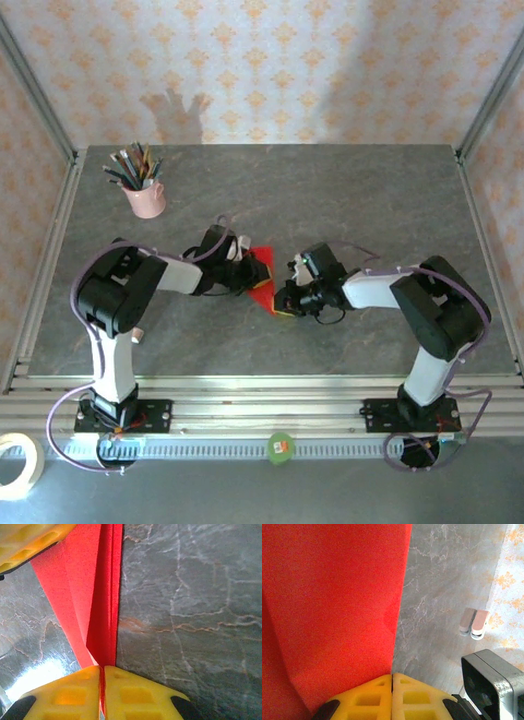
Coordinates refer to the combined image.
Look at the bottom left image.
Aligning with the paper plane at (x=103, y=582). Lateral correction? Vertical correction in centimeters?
left: 0.0 centimetres / up: 4.5 centimetres
